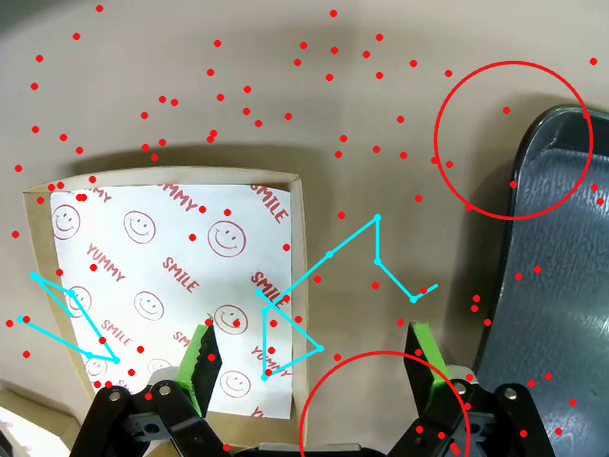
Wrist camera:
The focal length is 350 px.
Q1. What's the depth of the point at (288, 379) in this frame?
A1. Roughly 17.5 cm.

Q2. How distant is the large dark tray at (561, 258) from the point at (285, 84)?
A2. Roughly 15.4 cm.

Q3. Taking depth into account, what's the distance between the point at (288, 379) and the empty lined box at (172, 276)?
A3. Roughly 8.2 cm.

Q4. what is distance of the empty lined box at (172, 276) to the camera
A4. Roughly 15.7 cm.

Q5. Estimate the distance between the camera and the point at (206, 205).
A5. Roughly 14.3 cm.

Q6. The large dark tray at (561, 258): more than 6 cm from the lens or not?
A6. Yes.

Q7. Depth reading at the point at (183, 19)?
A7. Roughly 11.7 cm.

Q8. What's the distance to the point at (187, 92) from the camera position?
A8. Roughly 12.8 cm.

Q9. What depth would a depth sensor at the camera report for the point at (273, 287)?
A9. Roughly 15.5 cm.

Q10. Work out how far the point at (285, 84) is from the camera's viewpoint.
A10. Roughly 12.5 cm.

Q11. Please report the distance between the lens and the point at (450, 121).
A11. Roughly 12.6 cm.

